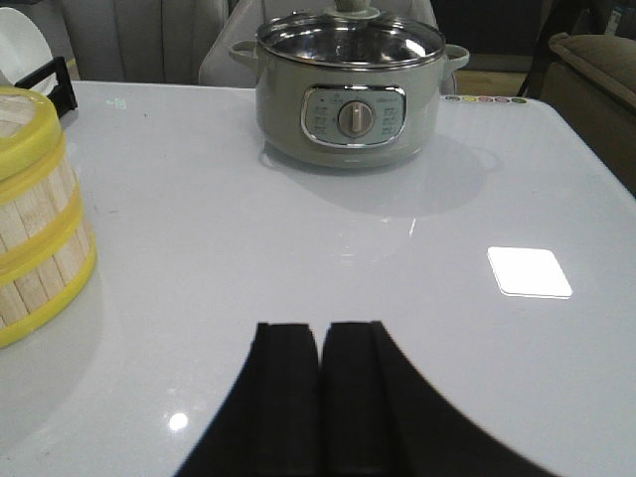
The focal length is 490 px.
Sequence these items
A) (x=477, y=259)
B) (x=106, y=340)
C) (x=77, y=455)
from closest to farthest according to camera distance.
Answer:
(x=77, y=455) → (x=106, y=340) → (x=477, y=259)

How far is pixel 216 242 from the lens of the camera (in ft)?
1.652

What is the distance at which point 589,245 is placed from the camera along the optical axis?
520 millimetres

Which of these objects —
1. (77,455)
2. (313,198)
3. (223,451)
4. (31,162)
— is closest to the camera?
(223,451)

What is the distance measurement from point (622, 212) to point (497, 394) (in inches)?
13.25

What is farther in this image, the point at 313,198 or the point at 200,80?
the point at 200,80

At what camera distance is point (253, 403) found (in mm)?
86

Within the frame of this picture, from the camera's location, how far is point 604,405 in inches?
14.27

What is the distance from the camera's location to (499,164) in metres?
0.663

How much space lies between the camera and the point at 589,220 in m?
0.562

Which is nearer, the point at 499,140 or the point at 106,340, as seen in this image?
the point at 106,340

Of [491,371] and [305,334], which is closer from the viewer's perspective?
[305,334]

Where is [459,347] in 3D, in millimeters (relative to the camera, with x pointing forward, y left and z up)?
(401, -118, -98)

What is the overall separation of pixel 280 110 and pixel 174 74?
1.042m

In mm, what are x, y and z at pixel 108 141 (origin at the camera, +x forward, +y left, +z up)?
(681, 285, 118)

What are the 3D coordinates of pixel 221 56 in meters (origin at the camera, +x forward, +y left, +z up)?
(0.916, 0.174, 0.318)

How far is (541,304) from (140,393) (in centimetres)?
34.6

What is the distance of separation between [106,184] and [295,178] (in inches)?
8.95

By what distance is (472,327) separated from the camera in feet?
1.371

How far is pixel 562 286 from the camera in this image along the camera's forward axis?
465 mm

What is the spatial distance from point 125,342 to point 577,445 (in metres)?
0.342

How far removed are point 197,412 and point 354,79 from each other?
0.372m

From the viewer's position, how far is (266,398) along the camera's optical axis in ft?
0.287
